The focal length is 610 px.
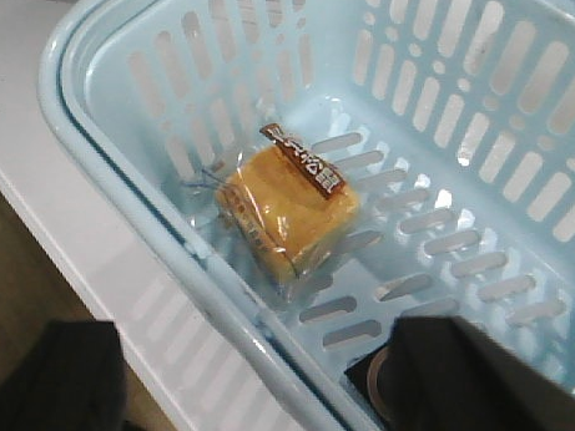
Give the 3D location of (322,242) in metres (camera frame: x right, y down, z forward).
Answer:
(0.022, 0.017, 0.385)

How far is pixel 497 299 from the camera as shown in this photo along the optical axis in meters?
0.405

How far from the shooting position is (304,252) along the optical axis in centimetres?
37.9

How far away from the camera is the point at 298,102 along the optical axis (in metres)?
0.460

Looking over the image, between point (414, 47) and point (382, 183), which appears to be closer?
point (414, 47)

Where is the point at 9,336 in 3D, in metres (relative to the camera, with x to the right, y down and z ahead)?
(-0.574, 0.251, 1.244)

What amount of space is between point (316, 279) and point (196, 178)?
0.109 metres

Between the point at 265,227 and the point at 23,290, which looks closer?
the point at 265,227

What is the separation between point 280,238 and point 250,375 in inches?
3.66

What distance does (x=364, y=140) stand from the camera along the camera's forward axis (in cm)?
46.0

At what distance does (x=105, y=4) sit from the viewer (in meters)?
0.290

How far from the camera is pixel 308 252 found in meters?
0.382

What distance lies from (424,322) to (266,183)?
29.2 centimetres

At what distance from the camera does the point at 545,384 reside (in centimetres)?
8.8

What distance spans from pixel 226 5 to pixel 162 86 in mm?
58

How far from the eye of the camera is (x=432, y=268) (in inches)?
16.37

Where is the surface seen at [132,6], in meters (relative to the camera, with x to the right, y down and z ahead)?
(-0.077, -0.104, 0.299)

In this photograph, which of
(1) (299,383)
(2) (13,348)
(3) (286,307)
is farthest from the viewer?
(2) (13,348)

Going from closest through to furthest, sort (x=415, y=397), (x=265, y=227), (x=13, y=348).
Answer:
(x=415, y=397), (x=265, y=227), (x=13, y=348)

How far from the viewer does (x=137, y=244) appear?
17.33 inches

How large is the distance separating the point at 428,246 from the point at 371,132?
9.7cm

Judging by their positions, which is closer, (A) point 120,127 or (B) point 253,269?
(A) point 120,127

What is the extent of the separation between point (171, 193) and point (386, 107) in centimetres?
16.6
